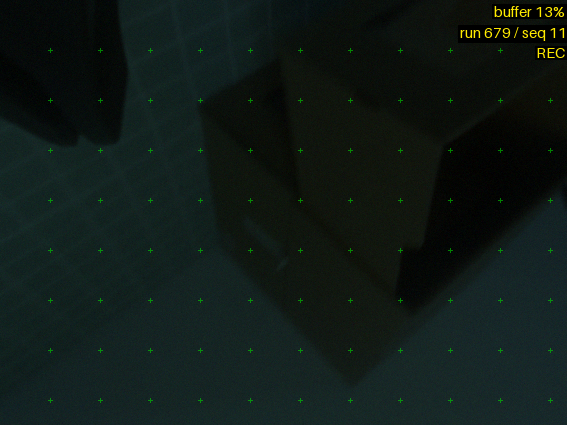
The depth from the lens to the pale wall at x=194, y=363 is 70cm.
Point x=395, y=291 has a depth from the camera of 43cm.
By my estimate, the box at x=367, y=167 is 34cm from the camera.
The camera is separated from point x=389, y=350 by 61cm.
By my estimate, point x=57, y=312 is 63cm from the camera.
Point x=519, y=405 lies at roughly 65cm from the camera.
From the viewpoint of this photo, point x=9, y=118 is 9cm away.
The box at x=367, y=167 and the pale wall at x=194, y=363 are 46cm apart.
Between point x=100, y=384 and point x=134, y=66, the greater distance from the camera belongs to point x=100, y=384.
